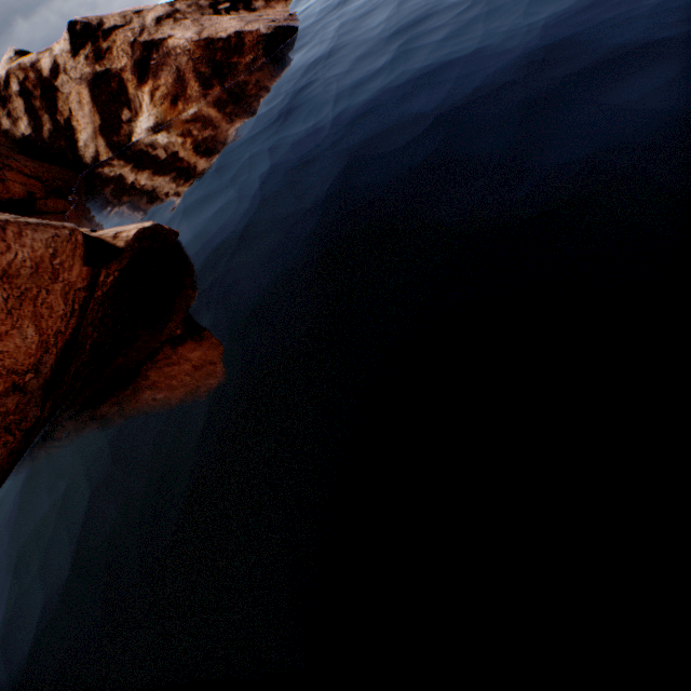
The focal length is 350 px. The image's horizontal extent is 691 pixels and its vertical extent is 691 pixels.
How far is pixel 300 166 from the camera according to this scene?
18.2 metres

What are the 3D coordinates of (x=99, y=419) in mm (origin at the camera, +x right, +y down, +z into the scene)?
(-9742, 2933, 13703)

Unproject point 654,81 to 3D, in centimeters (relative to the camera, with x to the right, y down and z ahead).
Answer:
(987, -842, 1102)

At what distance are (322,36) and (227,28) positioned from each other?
1040cm

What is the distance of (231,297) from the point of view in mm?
14445

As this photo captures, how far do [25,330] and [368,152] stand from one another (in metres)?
15.9

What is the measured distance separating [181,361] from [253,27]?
35.9 meters

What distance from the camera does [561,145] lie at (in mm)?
11227

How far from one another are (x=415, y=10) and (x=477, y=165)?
19876 mm

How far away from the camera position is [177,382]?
42.5 ft

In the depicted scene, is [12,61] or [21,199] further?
[12,61]

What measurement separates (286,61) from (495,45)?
2147 cm

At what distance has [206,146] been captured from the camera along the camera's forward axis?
87.7 feet

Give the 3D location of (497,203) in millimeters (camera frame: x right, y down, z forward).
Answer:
(4833, -4524, 11008)

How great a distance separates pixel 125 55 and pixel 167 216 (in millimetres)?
26236

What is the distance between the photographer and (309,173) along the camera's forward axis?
17.4 metres

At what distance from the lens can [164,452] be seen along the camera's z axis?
37.1 feet

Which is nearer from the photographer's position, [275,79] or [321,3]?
[275,79]

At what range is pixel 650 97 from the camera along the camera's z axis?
1073 centimetres

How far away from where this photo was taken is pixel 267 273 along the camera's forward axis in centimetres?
1428

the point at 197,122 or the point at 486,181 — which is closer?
the point at 486,181

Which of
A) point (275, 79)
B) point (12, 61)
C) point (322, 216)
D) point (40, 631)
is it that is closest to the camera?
point (40, 631)

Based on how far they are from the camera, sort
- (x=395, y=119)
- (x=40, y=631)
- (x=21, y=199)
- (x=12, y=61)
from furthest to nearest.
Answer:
(x=12, y=61), (x=21, y=199), (x=395, y=119), (x=40, y=631)
